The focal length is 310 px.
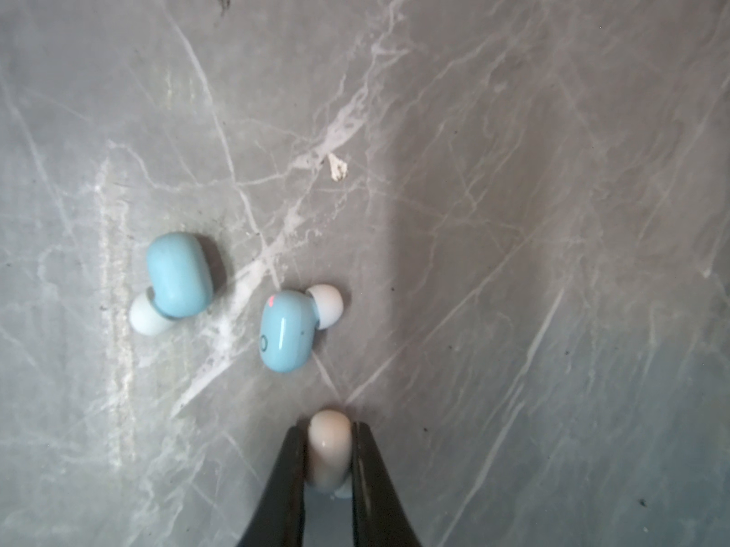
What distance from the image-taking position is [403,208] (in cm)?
10.1

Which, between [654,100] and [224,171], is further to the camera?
[654,100]

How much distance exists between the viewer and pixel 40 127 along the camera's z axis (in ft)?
0.233

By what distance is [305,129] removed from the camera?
9.0 centimetres

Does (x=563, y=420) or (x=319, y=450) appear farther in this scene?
(x=563, y=420)

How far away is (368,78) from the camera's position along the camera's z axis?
0.310 ft

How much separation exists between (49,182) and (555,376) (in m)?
0.173

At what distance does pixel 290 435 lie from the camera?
3.30 inches

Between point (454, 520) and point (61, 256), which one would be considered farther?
point (454, 520)

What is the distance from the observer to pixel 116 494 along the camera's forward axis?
8.5 centimetres

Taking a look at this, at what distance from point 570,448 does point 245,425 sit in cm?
12.1

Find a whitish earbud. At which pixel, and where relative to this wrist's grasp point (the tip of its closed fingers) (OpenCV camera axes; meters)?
(326, 450), offset (0.001, -0.001, -0.006)

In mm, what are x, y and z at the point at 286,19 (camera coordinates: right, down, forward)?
(-23, -70, 86)

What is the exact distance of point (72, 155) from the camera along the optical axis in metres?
0.074

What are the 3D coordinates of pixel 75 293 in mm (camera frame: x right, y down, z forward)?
(-81, 5, 77)

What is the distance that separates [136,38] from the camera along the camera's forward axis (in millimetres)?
76

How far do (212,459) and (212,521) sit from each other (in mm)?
19

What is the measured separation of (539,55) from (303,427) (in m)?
0.141
